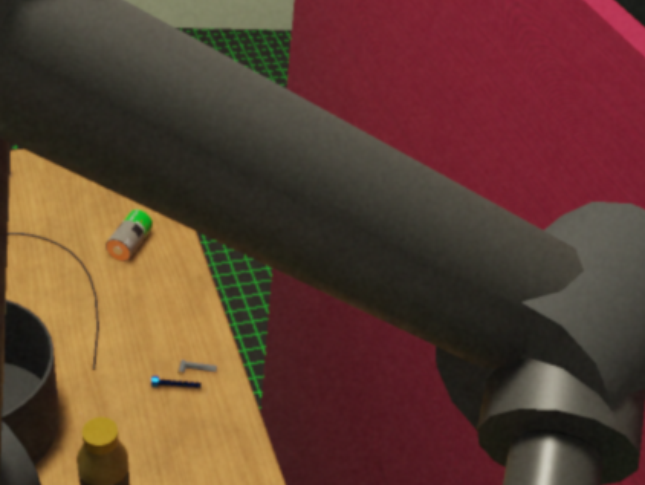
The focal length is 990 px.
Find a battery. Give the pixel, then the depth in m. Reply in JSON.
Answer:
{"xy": [129, 234], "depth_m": 1.138}

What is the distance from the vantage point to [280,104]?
42.3 cm

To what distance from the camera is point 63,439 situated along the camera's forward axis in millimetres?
943

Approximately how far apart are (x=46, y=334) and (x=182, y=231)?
1.017 feet

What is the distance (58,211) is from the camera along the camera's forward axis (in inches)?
47.52

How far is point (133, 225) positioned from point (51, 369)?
0.972 ft

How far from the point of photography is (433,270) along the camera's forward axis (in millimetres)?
451

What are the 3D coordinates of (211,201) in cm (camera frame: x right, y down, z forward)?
(-4.7, -1.7, 41.6)

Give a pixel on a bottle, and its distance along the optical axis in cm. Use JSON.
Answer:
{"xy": [104, 478], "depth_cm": 81.6}

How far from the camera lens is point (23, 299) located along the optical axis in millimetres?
1085

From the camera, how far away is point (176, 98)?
39.7cm

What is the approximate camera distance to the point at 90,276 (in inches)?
44.13

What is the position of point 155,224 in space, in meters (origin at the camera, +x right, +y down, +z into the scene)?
(-0.205, -0.023, 1.206)

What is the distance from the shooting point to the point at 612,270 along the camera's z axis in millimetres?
493
